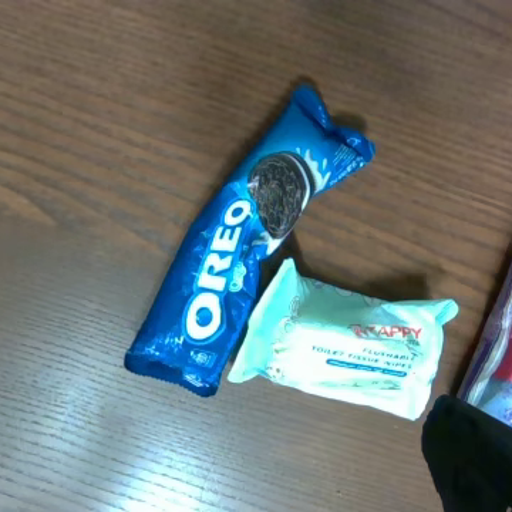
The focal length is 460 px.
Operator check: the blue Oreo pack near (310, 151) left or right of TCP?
The lateral correction needed for the blue Oreo pack near (310, 151) is to the right.
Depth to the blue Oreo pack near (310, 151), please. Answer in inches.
The blue Oreo pack near (310, 151) sits 10.3 inches from the camera.
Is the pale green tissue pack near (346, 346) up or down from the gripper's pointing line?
For pointing at the pale green tissue pack near (346, 346), the required vertical shift in the gripper's frame is down.
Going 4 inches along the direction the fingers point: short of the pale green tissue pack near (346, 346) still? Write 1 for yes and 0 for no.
1
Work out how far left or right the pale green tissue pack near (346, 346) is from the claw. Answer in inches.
Seen from the wrist camera, the pale green tissue pack near (346, 346) is offset from the fingertips by 3.2 inches to the right.
